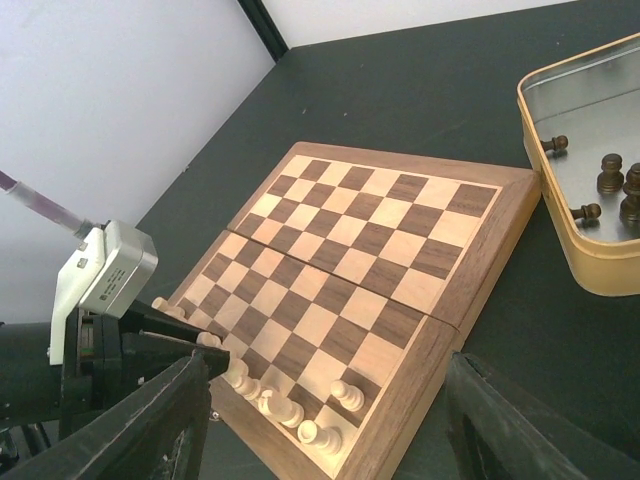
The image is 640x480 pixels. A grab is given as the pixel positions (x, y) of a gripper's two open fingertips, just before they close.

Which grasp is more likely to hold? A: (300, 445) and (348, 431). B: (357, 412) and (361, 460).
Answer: A

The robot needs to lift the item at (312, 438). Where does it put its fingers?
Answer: [[313, 469], [336, 413]]

